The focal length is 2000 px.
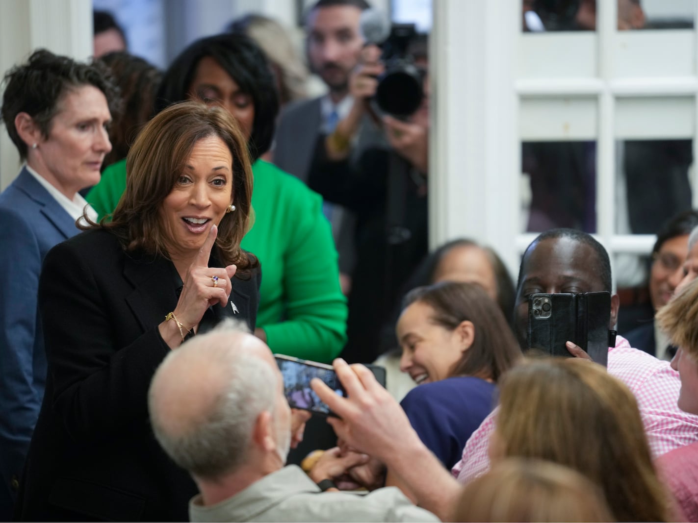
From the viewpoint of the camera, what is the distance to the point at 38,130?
534cm

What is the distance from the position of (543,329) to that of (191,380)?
1301mm

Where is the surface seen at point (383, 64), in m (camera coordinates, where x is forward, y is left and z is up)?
(7.39, -0.13, 0.73)

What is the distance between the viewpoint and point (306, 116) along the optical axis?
1027 cm

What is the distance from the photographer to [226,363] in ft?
9.81

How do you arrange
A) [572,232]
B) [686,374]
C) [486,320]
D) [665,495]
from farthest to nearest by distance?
[486,320], [572,232], [686,374], [665,495]

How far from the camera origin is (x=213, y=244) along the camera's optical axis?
14.1ft

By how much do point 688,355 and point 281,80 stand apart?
21.6 feet

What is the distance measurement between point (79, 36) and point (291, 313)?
1.69 meters

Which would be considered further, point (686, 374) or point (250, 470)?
point (686, 374)

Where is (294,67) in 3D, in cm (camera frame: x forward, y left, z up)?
(1008, 28, 98)

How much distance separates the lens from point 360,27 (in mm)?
7789

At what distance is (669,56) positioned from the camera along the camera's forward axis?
7.07 meters

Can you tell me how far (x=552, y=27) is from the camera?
23.4ft

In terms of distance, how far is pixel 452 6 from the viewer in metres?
7.10

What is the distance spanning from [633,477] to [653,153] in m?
4.46

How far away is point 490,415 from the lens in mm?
4080

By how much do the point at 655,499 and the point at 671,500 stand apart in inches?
5.7

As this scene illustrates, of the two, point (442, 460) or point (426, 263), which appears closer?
point (442, 460)

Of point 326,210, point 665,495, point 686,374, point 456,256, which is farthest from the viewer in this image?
point 326,210

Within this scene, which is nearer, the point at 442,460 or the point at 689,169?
the point at 442,460

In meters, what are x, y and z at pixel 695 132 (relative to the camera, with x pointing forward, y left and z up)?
(7.09, -1.23, 0.46)

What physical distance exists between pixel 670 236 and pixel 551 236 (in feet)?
6.24
